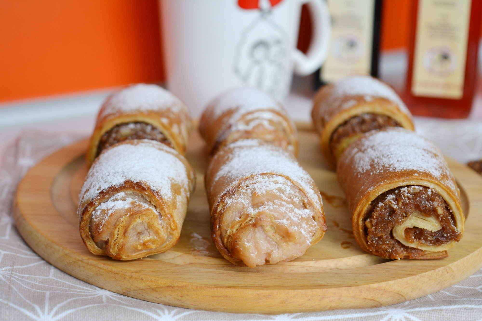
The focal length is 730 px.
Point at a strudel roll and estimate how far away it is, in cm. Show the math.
Location: (401, 195)
Edge pixels: (362, 137), (441, 257)
Apparent span = √((441 − 362)² + (257 − 137)²) = 144 px
Real span ≈ 7.4 cm
Depth = focal length × real span ÷ apparent span = 730 × 7.4 ÷ 144 = 37.5 cm
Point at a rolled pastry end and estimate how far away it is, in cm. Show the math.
Location: (267, 222)
Edge pixels: (214, 231), (321, 213)
Apparent span = √((321 − 214)² + (231 − 213)²) = 109 px
Real span ≈ 5.4 cm
Depth = focal length × real span ÷ apparent span = 730 × 5.4 ÷ 109 = 36.2 cm
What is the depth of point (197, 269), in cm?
36.2
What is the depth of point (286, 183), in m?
0.367
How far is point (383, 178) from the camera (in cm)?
37.2
